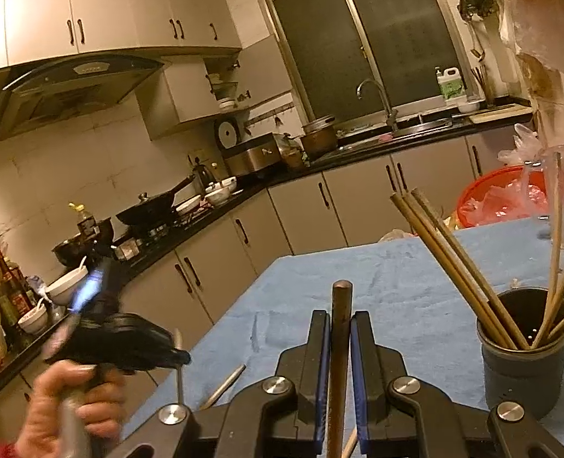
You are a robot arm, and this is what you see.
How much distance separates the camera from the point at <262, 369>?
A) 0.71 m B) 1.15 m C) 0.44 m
C
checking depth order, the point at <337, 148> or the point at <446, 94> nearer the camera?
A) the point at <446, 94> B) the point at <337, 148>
A
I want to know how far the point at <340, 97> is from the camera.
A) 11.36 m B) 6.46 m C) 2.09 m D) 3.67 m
C
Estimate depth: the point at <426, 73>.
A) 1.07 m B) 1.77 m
B
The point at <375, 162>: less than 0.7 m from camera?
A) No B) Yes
A
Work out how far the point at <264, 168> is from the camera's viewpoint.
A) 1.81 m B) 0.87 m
A
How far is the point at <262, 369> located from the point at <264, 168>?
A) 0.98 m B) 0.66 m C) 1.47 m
C
